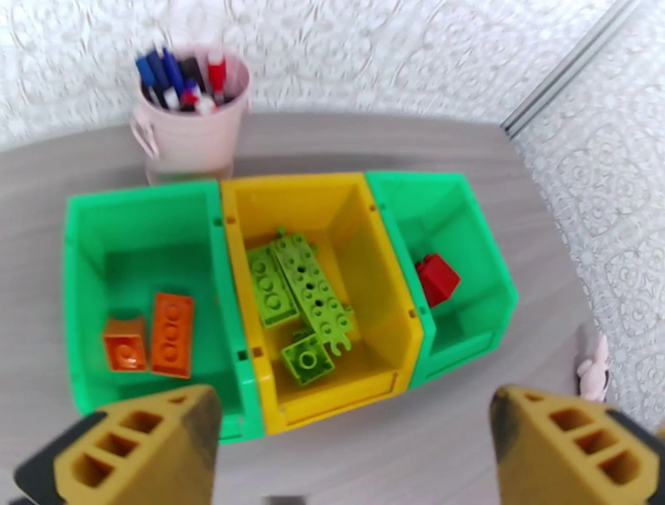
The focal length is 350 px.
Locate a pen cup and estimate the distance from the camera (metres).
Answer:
(191, 125), 0.211 metres

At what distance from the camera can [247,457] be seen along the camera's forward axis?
224 millimetres

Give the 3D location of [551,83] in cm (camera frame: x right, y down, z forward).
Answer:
(38.0, -29.6, 51.1)

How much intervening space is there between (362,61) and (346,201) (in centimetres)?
21.2

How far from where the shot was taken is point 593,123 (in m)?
0.48

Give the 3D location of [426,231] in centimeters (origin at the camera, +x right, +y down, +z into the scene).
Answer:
(8.8, -1.2, 38.9)

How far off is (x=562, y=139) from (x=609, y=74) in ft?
0.58

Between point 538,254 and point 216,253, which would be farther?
point 538,254

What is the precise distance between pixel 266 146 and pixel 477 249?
0.810 ft

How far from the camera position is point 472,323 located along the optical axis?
1.116 feet

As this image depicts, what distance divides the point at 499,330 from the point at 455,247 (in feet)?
0.33

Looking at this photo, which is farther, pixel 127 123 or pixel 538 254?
pixel 538 254

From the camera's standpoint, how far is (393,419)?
283 millimetres

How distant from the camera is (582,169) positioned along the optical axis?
1.718 feet

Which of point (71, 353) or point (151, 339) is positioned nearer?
point (71, 353)

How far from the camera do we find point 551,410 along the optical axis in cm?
6.7

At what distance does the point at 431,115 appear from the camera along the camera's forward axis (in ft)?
1.79

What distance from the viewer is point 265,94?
39.3 centimetres
